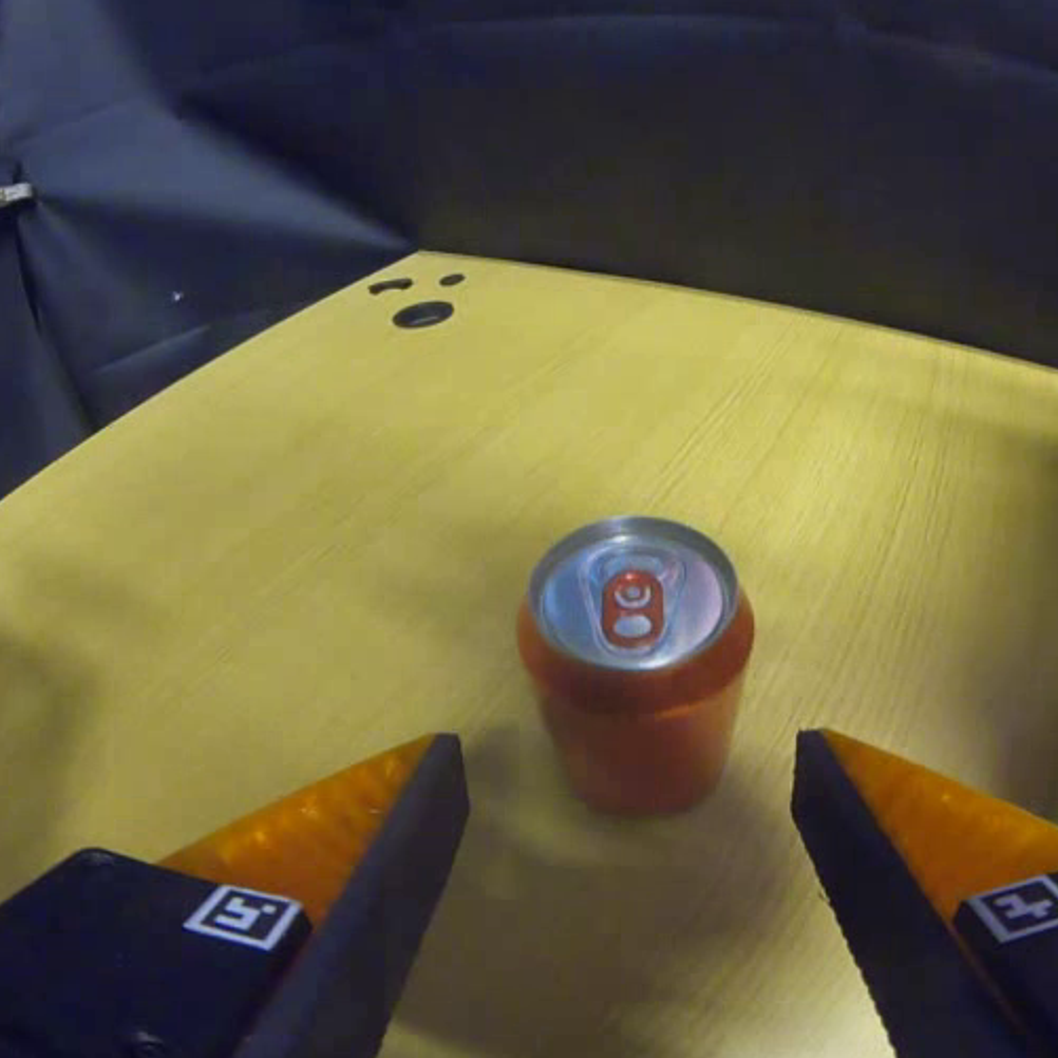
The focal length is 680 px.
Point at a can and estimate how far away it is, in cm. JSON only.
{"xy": [634, 615], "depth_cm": 15.3}
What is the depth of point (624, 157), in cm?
43.8
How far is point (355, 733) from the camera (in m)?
0.24
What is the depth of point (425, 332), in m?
0.52
